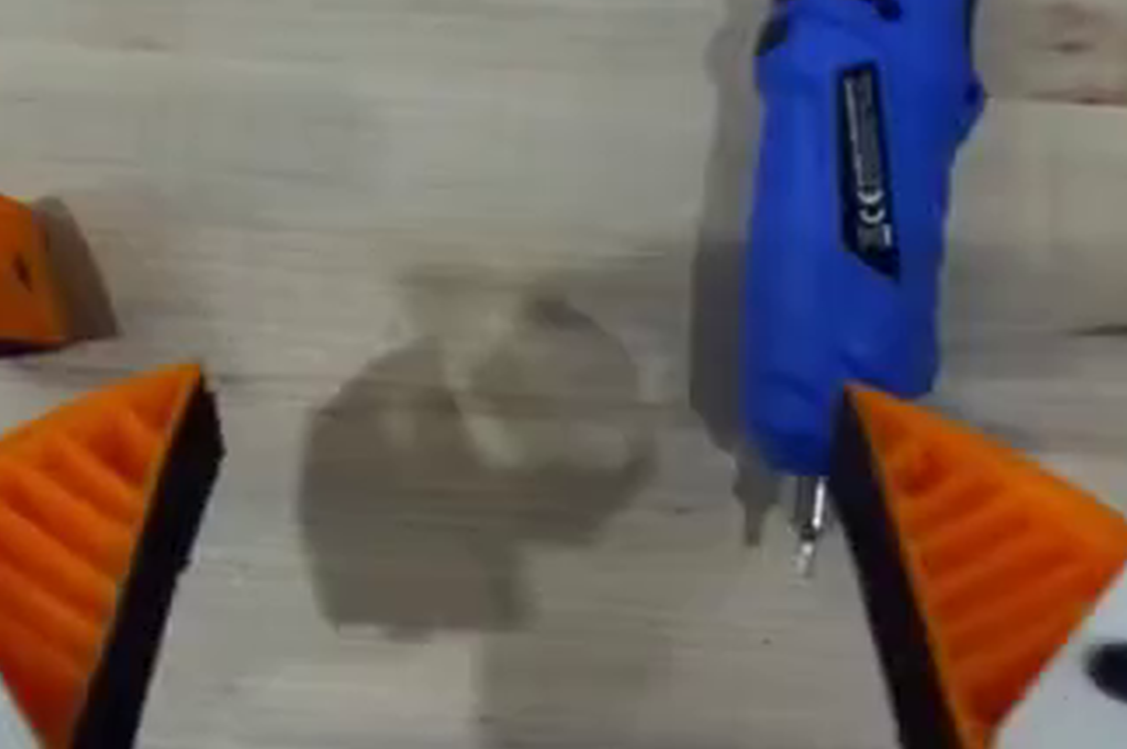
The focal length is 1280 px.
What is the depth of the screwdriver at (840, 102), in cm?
31.4
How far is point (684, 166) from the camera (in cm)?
34.1
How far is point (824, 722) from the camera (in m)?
0.33
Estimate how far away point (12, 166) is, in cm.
34.6
